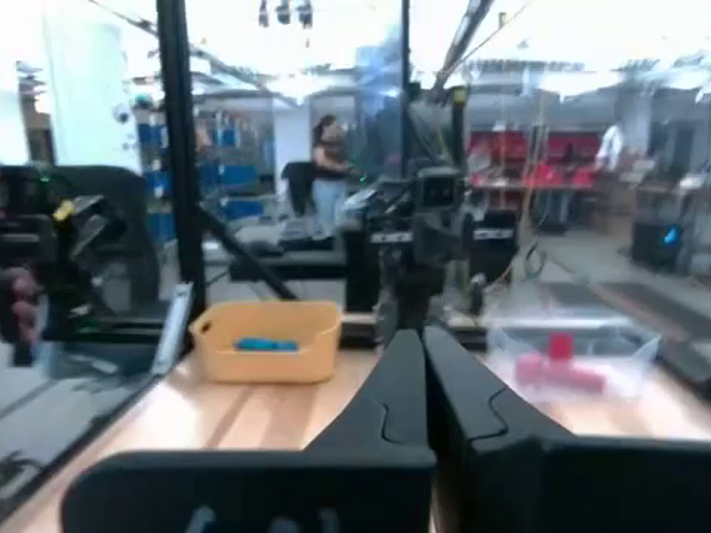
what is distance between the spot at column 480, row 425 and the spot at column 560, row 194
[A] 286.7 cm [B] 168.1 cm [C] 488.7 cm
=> C
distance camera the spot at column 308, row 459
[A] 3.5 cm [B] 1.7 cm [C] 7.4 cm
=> A
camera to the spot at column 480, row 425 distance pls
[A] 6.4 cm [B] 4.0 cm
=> A
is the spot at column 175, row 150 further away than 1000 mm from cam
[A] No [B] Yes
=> A
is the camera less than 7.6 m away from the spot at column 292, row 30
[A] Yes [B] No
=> A
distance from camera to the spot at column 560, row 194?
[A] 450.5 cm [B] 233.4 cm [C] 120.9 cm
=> A
